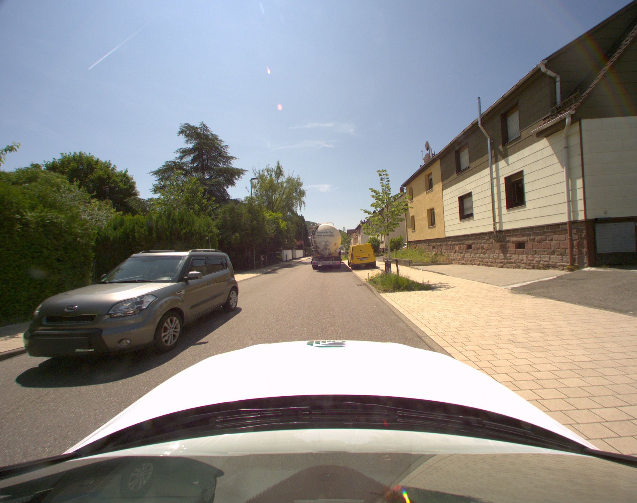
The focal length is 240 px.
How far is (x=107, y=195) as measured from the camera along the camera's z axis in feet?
94.6

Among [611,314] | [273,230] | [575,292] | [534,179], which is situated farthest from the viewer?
[273,230]

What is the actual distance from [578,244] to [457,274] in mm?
3987

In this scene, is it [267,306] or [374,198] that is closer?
[267,306]

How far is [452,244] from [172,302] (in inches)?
648

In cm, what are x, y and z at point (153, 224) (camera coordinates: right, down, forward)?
(-877, -131, 1237)

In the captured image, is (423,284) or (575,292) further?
(423,284)

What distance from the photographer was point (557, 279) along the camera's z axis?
7.28 m

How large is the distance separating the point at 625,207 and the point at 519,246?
3.31 meters

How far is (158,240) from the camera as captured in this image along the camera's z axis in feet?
40.5

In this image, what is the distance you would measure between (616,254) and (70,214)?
1599 centimetres

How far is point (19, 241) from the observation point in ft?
17.1

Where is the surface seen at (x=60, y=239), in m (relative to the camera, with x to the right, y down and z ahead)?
(-6.66, -0.26, 6.04)

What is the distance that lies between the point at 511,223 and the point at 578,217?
2.84 m

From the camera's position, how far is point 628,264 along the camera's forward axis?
287 inches

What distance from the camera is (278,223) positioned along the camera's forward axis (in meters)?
26.7

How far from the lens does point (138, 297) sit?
373cm

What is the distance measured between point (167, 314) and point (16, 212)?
4742mm

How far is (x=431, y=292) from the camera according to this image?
7.61 m

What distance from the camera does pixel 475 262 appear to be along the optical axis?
13421 millimetres

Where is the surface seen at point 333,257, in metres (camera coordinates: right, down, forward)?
(0.84, 0.60, 18.92)

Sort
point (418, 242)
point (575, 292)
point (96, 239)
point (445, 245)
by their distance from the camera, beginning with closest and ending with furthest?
point (575, 292)
point (96, 239)
point (445, 245)
point (418, 242)

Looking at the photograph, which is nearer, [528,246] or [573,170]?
[573,170]
